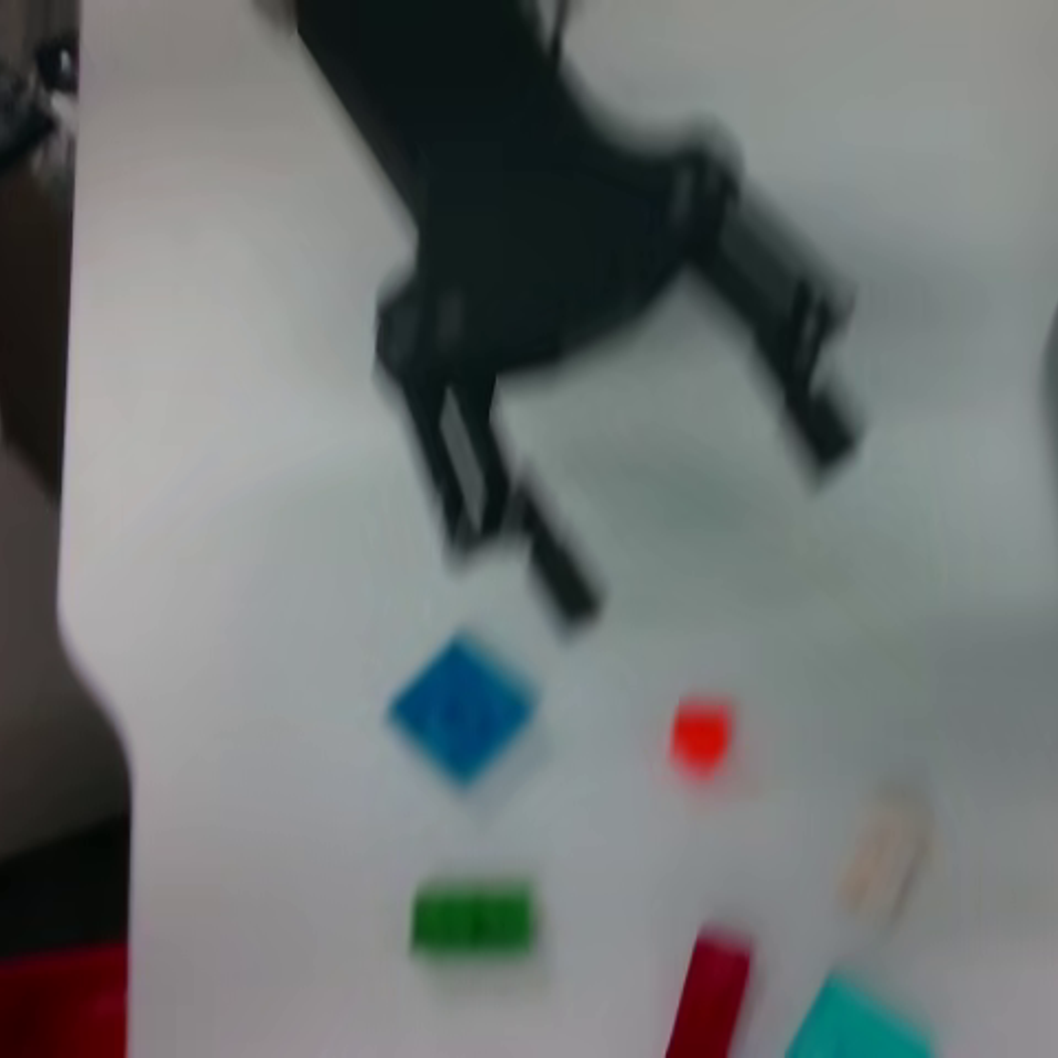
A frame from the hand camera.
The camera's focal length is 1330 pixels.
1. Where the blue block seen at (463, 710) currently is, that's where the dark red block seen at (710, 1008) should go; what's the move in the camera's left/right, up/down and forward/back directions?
Left by 2.8 inches, up by 2.9 inches, forward by 1.6 inches
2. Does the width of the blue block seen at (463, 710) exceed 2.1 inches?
No
